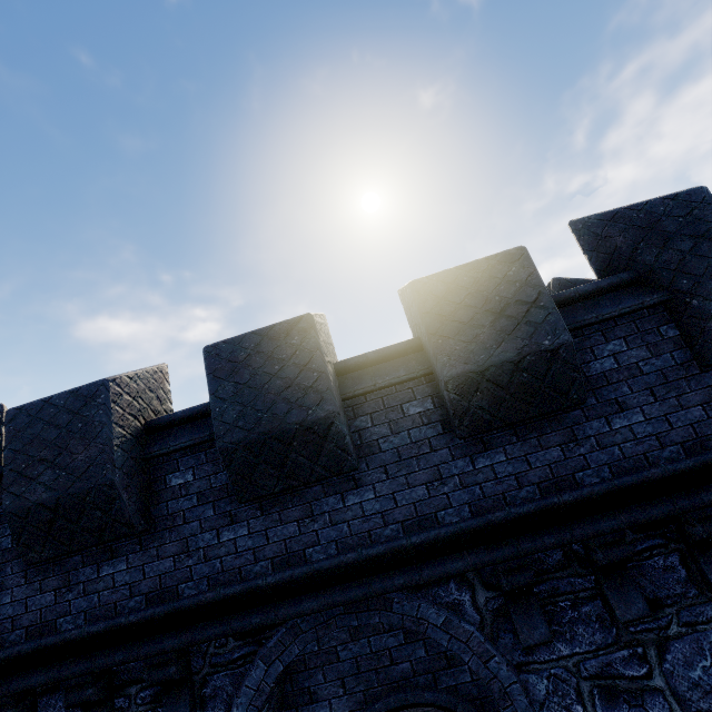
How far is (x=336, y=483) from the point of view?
4023 millimetres

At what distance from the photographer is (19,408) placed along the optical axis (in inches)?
167

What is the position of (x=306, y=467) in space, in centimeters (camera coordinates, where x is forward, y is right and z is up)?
(379, -53, -119)

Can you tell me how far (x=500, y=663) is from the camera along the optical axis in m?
3.71

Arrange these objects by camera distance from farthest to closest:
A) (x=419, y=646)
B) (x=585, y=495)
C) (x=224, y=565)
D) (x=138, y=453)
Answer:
1. (x=419, y=646)
2. (x=138, y=453)
3. (x=224, y=565)
4. (x=585, y=495)

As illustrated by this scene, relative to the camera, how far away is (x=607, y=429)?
378 centimetres

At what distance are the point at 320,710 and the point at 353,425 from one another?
397cm

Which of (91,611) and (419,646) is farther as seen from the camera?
(419,646)

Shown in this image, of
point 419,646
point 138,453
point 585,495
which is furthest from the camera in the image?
point 419,646

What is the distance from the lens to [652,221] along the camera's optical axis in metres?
4.09

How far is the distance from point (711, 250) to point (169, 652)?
7.22m

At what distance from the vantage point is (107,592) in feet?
13.3

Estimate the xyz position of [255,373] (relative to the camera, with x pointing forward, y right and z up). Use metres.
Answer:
(3.95, -1.12, -0.19)

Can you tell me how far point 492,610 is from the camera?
12.8ft

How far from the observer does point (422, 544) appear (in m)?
3.71

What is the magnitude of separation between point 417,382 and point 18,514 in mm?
4697

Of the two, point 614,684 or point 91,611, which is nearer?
point 614,684

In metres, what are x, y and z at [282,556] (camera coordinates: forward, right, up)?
(3.90, -0.81, -2.20)

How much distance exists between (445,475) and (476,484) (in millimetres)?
332

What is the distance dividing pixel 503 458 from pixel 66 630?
205 inches

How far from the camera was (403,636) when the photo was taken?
4820 millimetres

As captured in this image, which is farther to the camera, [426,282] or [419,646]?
[419,646]

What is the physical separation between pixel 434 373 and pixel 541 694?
3.45m
